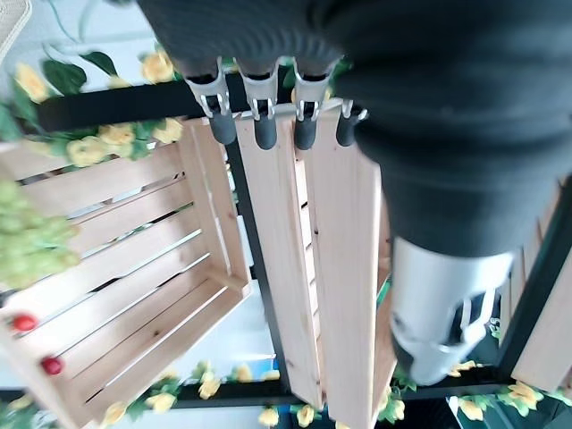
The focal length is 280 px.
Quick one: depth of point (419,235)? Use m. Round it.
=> 0.07 m
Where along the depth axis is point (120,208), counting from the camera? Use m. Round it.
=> 0.54 m
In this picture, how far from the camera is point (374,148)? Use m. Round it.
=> 0.07 m
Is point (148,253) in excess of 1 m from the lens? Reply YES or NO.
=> NO
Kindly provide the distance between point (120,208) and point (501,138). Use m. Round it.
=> 0.62 m
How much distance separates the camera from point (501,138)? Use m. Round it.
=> 0.05 m
